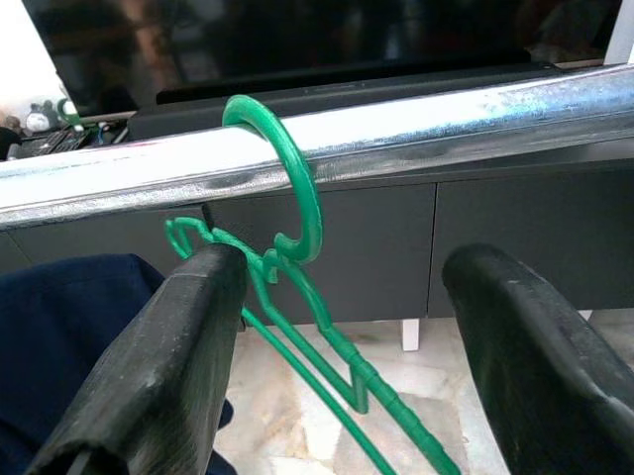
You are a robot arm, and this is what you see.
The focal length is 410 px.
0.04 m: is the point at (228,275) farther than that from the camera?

yes

